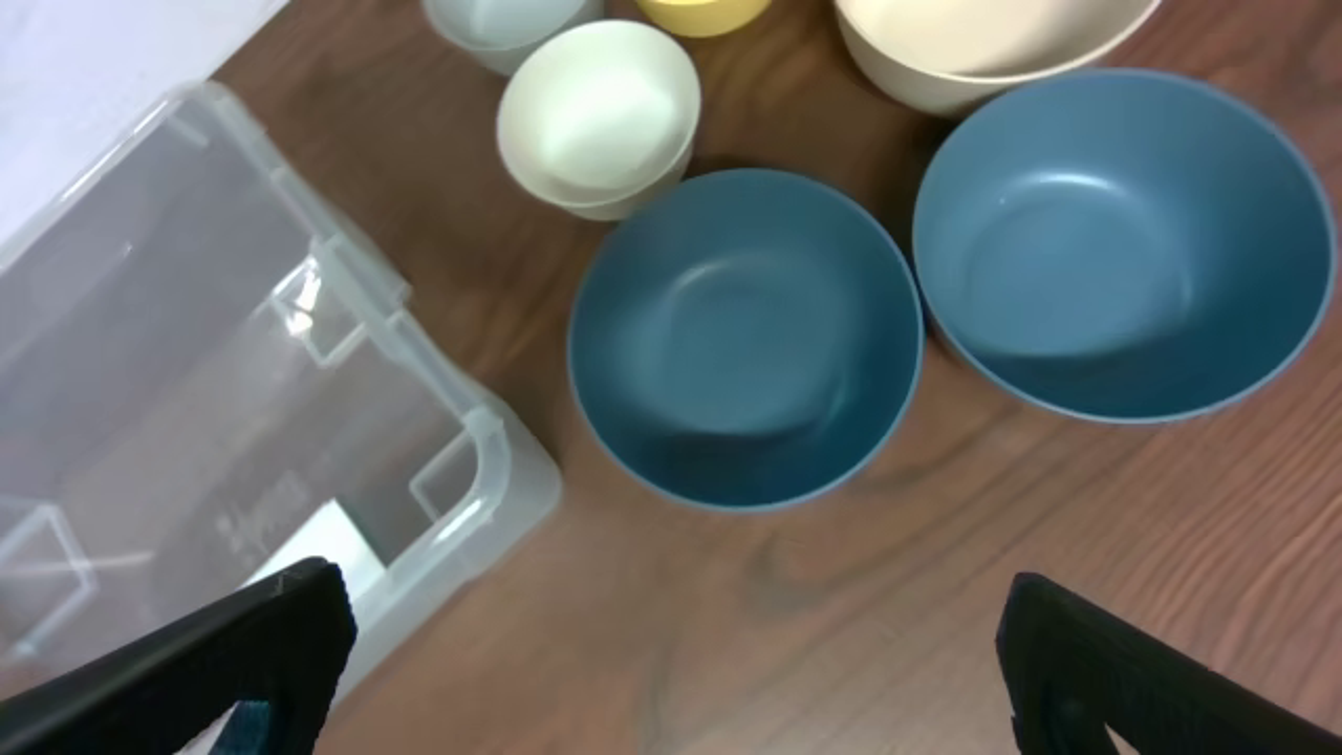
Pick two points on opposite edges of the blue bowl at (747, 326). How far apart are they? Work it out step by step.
Real size ~ 17.1 cm
Edge pixels: (599, 440), (894, 243)
Size in pixels = sqrt((894 - 599)**2 + (440 - 243)**2) = 355 px
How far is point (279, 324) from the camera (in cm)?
44.0
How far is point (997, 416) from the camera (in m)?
0.350
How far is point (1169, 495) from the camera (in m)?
0.326
